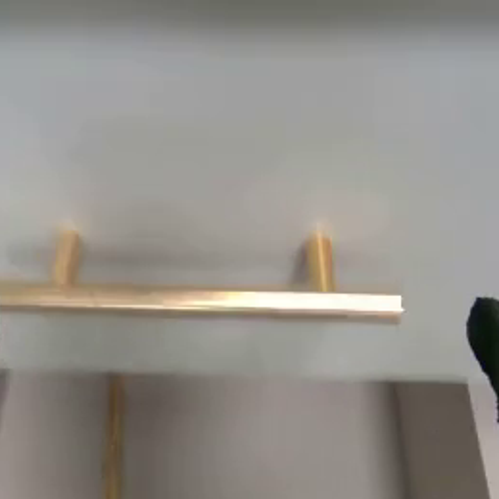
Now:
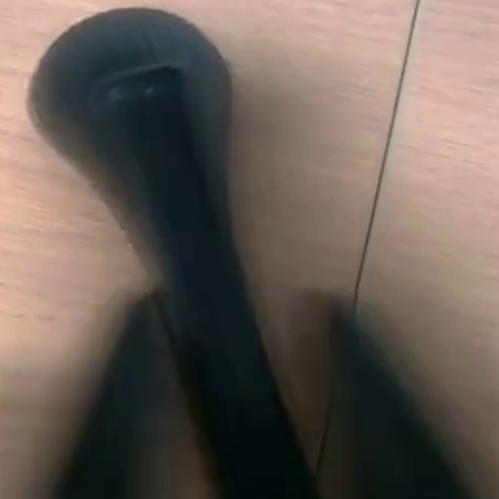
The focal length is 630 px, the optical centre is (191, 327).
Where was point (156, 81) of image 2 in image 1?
out of view
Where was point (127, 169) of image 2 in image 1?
out of view
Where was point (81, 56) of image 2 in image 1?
out of view
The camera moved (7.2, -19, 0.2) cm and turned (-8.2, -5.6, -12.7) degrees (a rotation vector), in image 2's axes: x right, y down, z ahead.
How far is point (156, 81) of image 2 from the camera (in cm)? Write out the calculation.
In image 1: out of view, so can't triangulate
Estimated depth ≈ 11.9 cm
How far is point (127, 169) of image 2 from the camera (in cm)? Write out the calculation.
In image 1: out of view, so can't triangulate
Estimated depth ≈ 11.8 cm
